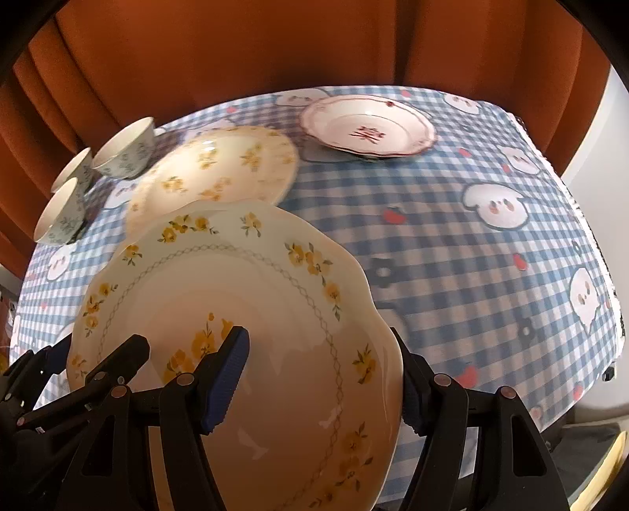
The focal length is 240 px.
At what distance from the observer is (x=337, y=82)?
36.8 cm

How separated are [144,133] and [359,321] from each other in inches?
14.87

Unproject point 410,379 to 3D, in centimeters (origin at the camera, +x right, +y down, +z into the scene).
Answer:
(3.6, 4.0, 7.7)

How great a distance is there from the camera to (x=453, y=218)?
220 mm

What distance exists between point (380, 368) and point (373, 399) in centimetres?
1.3

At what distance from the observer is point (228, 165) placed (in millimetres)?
267

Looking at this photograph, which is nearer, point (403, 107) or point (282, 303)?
point (282, 303)

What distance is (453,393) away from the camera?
0.064 metres

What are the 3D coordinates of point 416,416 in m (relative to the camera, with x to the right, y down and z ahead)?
(0.035, 0.049, 0.066)

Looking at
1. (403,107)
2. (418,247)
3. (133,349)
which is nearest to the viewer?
(133,349)

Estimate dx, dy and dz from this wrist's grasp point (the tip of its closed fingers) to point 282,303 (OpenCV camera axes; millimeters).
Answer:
(-18, -18, 0)

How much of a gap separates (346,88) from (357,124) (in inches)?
5.74

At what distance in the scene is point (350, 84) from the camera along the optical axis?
0.370m

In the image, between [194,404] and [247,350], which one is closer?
[194,404]

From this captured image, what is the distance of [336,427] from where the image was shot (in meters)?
0.095

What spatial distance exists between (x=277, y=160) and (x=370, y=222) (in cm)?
11.0

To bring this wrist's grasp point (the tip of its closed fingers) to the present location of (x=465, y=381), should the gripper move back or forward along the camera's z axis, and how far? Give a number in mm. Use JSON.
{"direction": "forward", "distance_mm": 21}

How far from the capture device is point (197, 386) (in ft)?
0.232

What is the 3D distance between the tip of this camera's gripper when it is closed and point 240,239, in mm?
71

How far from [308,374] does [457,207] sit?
0.765 feet

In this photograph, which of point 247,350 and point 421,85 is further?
point 421,85

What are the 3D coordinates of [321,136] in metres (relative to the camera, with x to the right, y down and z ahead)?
(0.010, -0.153, 0.247)

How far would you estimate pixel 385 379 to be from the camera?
0.272 feet

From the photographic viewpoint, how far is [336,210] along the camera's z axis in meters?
0.232

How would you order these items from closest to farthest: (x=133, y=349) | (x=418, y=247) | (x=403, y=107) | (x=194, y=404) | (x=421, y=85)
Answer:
1. (x=194, y=404)
2. (x=133, y=349)
3. (x=418, y=247)
4. (x=403, y=107)
5. (x=421, y=85)

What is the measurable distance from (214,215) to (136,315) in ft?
0.304

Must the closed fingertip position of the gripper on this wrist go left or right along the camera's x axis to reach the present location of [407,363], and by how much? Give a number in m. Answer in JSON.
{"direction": "right", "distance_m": 0.036}
